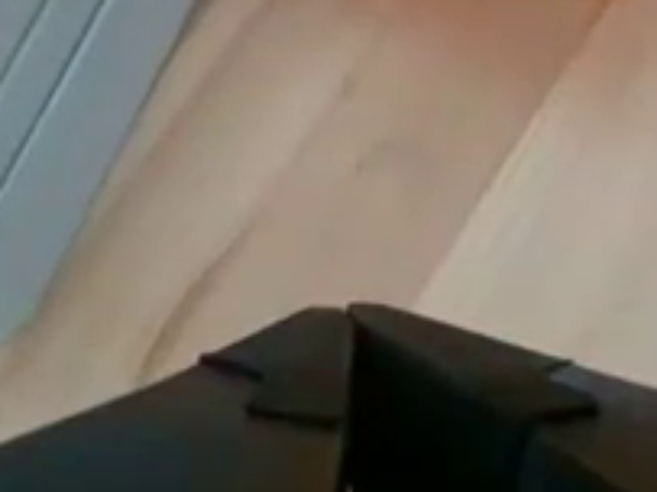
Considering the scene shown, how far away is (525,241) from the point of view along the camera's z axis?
30.3cm

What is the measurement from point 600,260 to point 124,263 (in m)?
0.137

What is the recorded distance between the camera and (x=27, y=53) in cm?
20.9

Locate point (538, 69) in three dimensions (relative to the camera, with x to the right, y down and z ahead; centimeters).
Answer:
(6.3, -5.4, 32.1)

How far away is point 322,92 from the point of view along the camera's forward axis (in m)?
0.322

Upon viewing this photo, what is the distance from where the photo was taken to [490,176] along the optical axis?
31.0cm

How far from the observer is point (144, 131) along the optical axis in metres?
0.321

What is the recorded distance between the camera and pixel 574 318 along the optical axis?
0.295 m

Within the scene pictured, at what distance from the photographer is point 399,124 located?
31.8cm

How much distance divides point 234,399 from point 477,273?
0.771 feet

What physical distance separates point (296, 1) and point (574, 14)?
0.086 meters

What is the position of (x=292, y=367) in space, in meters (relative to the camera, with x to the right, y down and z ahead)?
(-0.003, 0.009, 0.079)

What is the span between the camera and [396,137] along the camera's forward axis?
12.45 inches

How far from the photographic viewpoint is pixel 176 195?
31.4 centimetres

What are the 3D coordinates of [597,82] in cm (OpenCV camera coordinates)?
(8.0, -4.9, 31.8)
